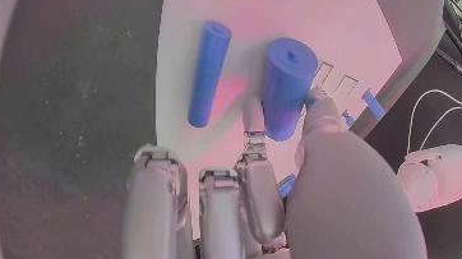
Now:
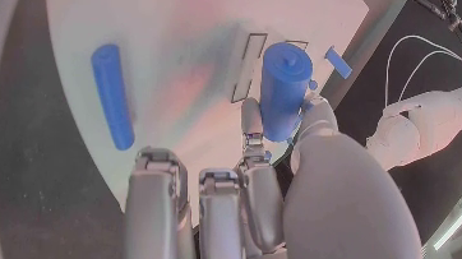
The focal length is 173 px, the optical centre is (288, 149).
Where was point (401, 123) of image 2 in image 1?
[421, 170]
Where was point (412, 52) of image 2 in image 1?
[435, 106]
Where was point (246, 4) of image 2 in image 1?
[321, 34]
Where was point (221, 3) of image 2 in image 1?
[305, 27]
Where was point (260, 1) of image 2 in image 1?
[331, 35]
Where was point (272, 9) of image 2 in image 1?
[336, 44]
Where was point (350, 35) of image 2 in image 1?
[384, 80]
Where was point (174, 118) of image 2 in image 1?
[239, 114]
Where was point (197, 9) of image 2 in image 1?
[288, 25]
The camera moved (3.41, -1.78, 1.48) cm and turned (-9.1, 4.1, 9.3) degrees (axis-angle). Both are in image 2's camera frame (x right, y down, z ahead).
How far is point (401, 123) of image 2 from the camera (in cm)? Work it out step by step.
Match in image 1: (421, 170)
Lens distortion: too large to triangulate
Depth ~ 31.1 cm
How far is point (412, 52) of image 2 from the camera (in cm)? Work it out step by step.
Match in image 1: (435, 106)
Lens distortion: too large to triangulate
Depth ~ 54.0 cm
